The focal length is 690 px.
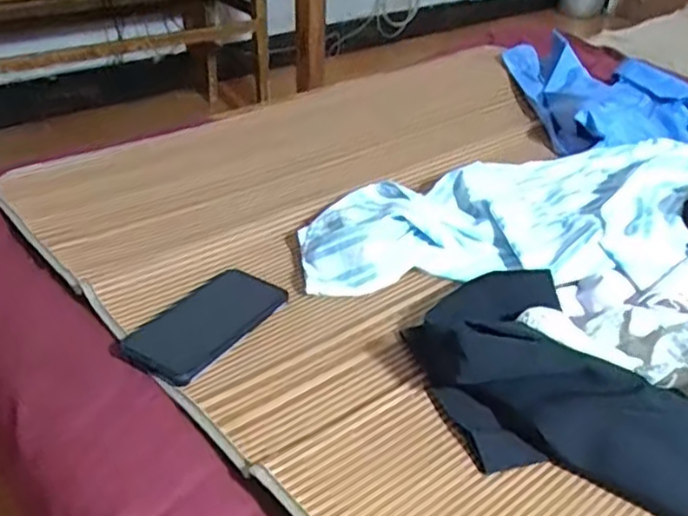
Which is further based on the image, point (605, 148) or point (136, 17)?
point (136, 17)

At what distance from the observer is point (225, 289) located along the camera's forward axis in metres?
0.690

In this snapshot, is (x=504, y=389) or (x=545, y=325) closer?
(x=504, y=389)

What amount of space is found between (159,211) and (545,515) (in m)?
0.559

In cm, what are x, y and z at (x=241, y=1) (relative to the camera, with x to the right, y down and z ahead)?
(-30.9, -77.0, 206.6)

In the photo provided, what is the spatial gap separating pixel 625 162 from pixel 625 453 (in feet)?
1.696

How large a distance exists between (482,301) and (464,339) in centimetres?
11.2

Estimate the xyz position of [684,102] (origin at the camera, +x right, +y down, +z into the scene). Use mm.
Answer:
(561, -257, 1134)

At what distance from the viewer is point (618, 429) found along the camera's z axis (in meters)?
0.531

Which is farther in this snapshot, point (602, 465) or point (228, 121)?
point (228, 121)

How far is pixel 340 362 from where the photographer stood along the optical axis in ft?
2.040

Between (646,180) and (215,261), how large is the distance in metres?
0.544

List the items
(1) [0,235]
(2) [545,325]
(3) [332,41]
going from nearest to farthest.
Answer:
(2) [545,325] < (1) [0,235] < (3) [332,41]

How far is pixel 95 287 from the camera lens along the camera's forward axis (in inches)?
27.33

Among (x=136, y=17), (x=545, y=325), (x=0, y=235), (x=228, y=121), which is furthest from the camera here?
(x=136, y=17)

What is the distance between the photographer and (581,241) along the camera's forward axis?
0.731 meters

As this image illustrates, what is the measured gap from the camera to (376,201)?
0.782 meters

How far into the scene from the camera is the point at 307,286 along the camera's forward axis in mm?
715

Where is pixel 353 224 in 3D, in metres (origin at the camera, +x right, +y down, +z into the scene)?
(0.010, -0.036, 0.734)

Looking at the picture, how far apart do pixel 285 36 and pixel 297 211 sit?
1.582 metres

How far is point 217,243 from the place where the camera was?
779 millimetres

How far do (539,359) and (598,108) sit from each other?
0.598 meters

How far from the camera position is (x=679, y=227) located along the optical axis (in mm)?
774
